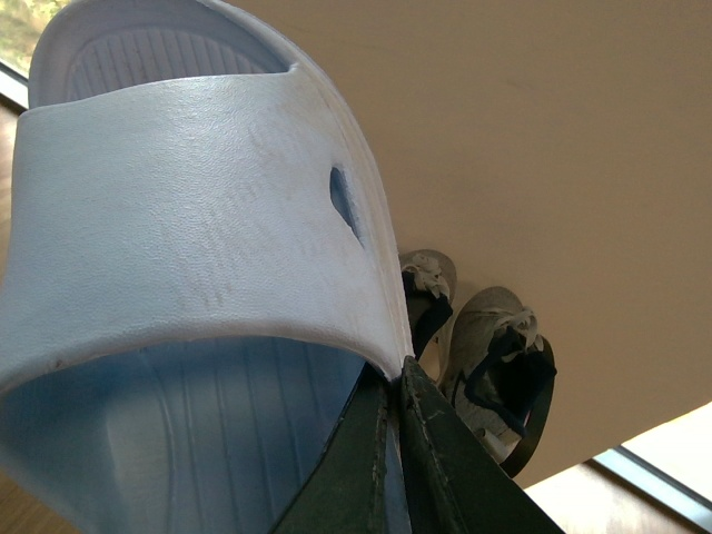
From this vantage point, how far off is the pale blue slide seen at x=190, y=289? Use cm. Digits only.
Answer:
7.1
From this vantage point, how far off is the surface at x=110, y=334? Use cm. Digits only.
Answer:
6.8
From this vantage point, how far off is the surface at x=244, y=193? Use cm. Digits only.
Answer:
8.4
